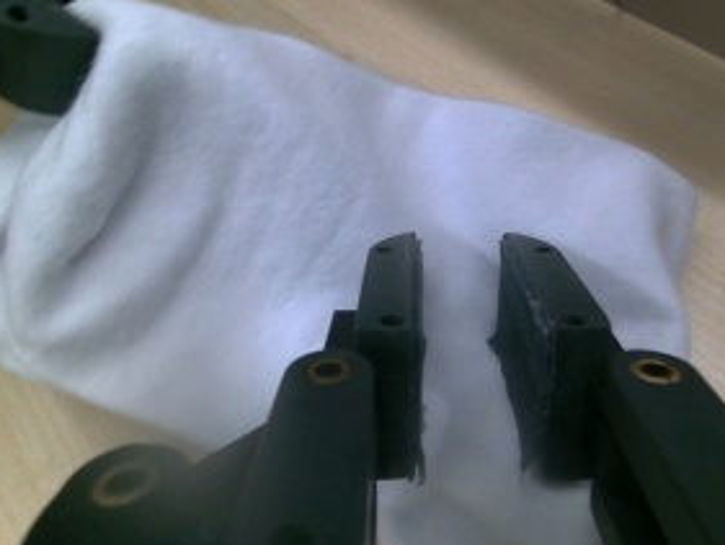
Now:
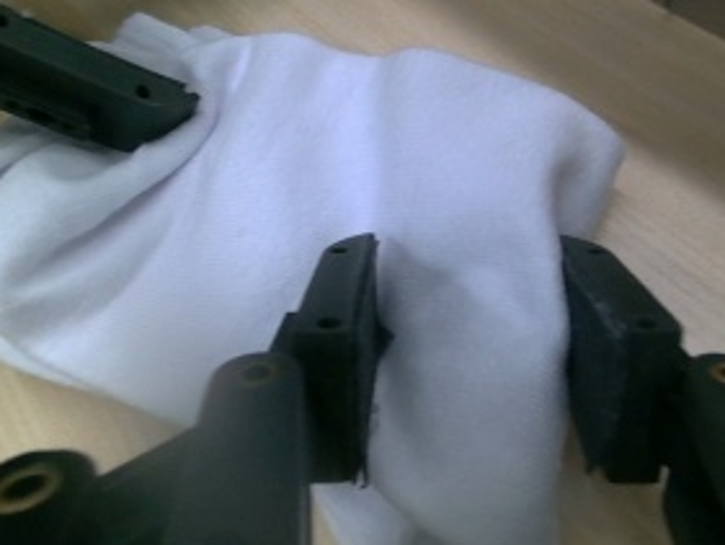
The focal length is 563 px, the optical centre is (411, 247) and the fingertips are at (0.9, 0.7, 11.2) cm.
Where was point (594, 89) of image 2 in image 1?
[555, 77]
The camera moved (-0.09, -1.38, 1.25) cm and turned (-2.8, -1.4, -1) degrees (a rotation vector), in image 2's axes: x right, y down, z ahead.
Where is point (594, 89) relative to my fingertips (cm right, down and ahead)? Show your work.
Match in image 1: (555, 77)
Lens distortion: small
Without the rotation = (555, 77) rotated by (2.8, 1.4, 1) degrees = (575, 48)
Shift in y = 48 − 89 = -41 px
Pixels from centre = 48 − 247 = -199 px
Depth = (focal length × move down − pixels from centre × move ahead) ÷ shift = (563 × (-1.38) − (-199) × 1.25) ÷ (-41) = (-776.94 − (-248.75)) ÷ (-41) = -528.19 ÷ (-41) = 12.9 cm
Right of the camera = (x − centre x) × depth ÷ focal length = (594 − 411) × 12.9 ÷ 563 = 4.2 cm
Down from the camera = (y − centre y) × depth ÷ focal length = (89 − 247) × 12.9 ÷ 563 = -3.6 cm
Offset = (right, down, depth) − fingertips = (4.2, -3.6, 12.9) − (0.9, 0.7, 11.2) = (3.3, -4.3, 1.7) cm
Is that point where the fingertips would close? no
